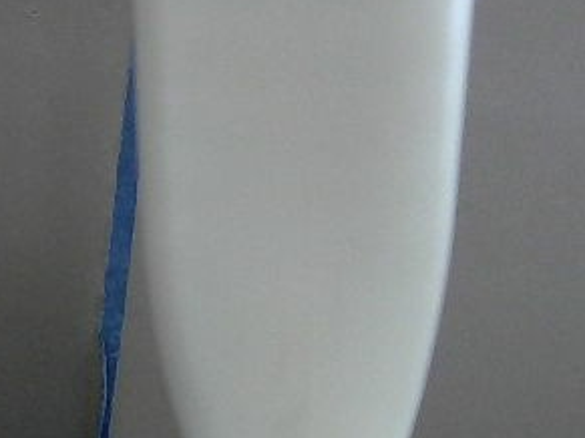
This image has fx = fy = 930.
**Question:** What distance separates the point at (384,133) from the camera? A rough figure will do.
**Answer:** Around 14cm

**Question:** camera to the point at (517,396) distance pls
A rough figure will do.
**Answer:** Around 42cm

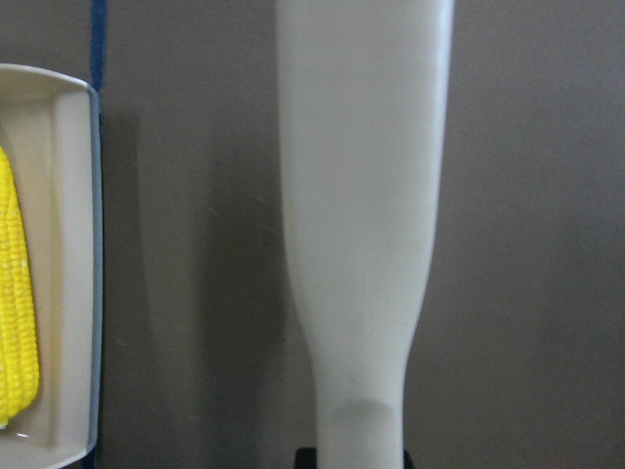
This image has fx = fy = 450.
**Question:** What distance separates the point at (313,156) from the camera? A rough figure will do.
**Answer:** Around 14cm

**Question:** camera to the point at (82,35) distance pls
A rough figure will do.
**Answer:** Around 29cm

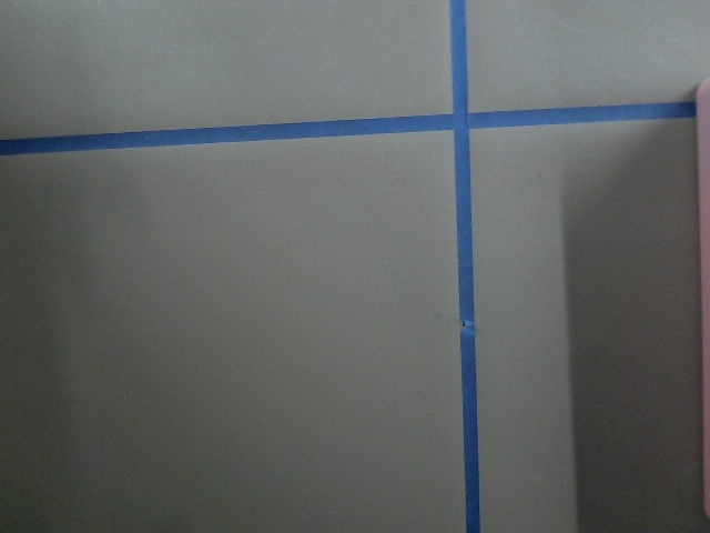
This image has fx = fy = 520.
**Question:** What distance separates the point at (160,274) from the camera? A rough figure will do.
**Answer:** Around 35cm

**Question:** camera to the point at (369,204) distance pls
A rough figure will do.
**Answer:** Around 34cm

